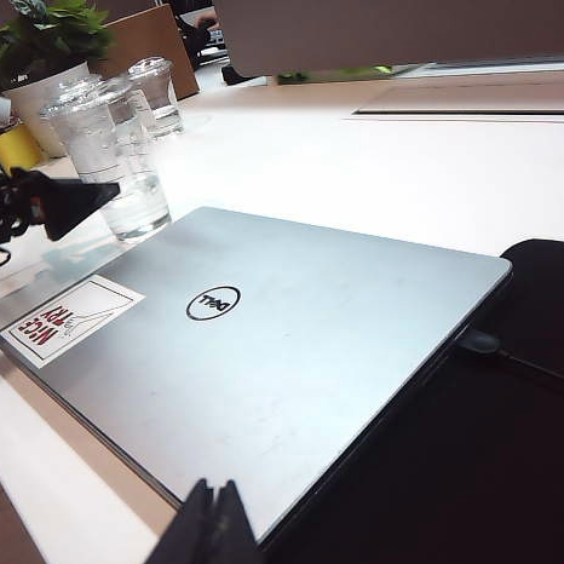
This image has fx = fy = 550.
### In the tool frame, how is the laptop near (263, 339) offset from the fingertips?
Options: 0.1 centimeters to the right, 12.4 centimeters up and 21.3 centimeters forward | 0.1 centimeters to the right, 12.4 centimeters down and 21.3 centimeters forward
0.1 centimeters to the right, 12.4 centimeters down and 21.3 centimeters forward

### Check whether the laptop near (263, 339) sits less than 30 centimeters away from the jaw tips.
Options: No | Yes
Yes

